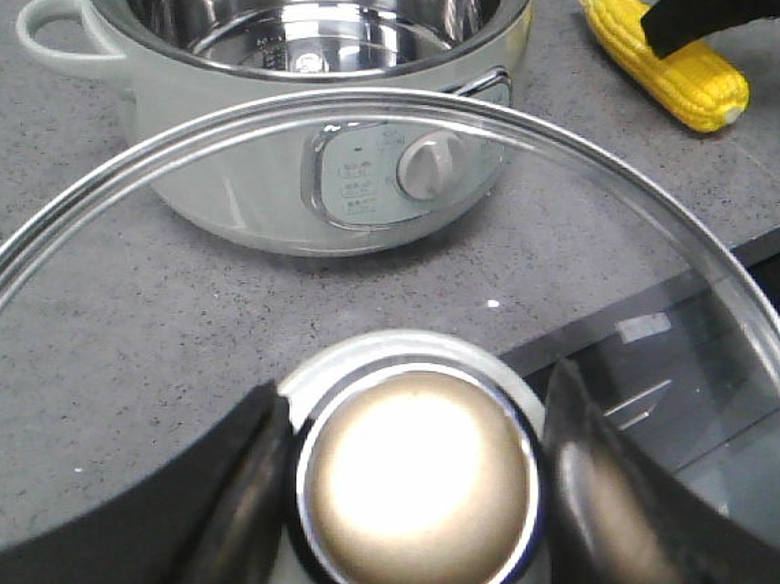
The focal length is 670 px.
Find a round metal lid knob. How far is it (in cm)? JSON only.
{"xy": [420, 494], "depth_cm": 10.5}
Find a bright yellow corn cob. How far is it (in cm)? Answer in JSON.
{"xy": [698, 86], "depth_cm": 48.5}
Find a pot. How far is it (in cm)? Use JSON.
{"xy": [338, 188], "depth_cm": 33.2}
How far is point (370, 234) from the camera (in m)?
0.36
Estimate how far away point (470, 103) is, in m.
0.21
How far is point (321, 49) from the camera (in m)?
0.48
